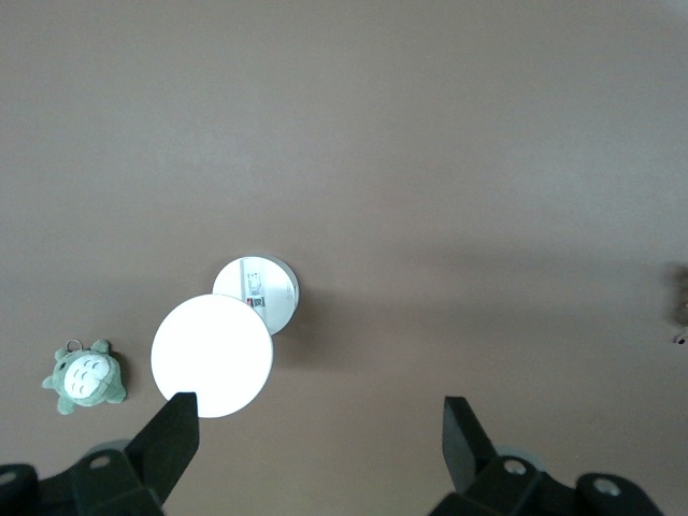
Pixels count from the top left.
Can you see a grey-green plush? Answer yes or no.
Yes.
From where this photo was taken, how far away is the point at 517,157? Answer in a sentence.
The distance between the camera and the point at 517,157 comes out to 57.8 cm.
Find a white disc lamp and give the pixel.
212,355
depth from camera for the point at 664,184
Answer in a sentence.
The distance from the camera to the point at 664,184 is 57.9 cm.
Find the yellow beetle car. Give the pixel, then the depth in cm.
I don't see any yellow beetle car in this image.
